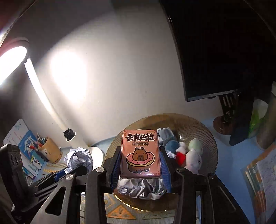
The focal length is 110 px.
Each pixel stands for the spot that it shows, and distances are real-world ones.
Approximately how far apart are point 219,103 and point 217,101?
1.4 cm

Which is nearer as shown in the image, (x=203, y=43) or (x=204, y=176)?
(x=204, y=176)

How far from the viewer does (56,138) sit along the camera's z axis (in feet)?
1.342

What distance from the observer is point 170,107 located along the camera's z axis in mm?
326

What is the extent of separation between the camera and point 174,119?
31.3cm

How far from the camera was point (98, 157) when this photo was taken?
338 mm

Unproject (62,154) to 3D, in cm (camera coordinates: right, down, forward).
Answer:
(-40.4, 17.1, 43.4)

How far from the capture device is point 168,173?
7.4 centimetres

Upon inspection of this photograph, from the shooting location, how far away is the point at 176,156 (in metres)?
0.204

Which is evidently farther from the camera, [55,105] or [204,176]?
[55,105]

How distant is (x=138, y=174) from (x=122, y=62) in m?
0.259

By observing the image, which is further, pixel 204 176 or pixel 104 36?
pixel 104 36

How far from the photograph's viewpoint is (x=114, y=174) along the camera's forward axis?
0.075 m

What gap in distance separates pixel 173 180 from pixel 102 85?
0.290m

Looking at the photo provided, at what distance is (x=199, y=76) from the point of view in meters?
0.160

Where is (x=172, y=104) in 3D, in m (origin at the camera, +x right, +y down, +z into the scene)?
(0.104, -0.056, 0.319)

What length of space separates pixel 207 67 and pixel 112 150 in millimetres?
303

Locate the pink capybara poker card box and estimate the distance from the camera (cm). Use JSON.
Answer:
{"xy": [141, 153], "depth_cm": 10.7}
